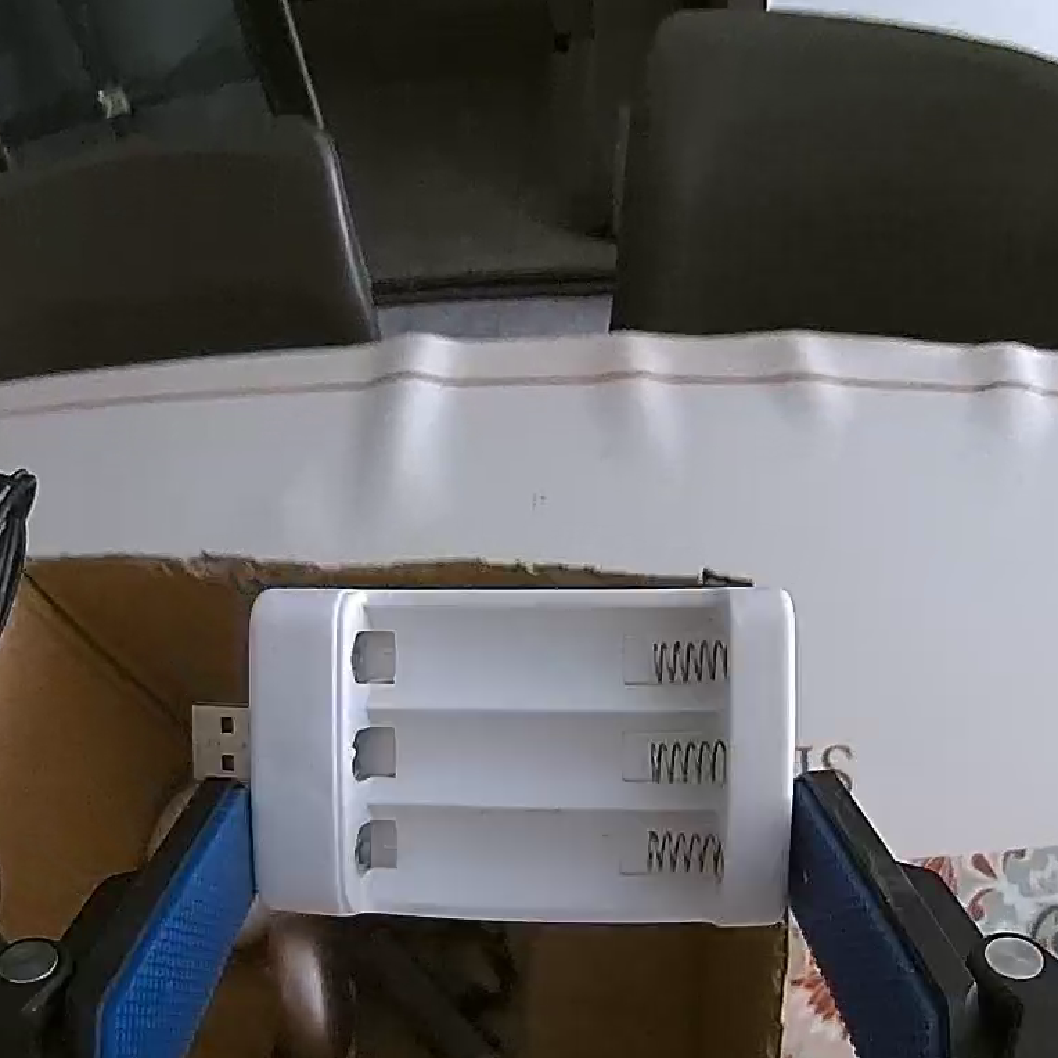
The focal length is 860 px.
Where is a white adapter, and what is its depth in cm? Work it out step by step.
Pixel: (499, 756)
Edges: (249, 756), (792, 756)
Span in the image = 792 - 249 = 543 px
Actual span ≈ 7.3 cm
Depth = focal length · actual span / span in the image = 860 · 7.3 / 543 = 11.6 cm
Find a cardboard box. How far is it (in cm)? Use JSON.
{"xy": [644, 1037], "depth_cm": 27.6}
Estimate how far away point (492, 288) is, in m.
1.63
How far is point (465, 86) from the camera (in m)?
2.10
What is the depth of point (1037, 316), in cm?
55.6
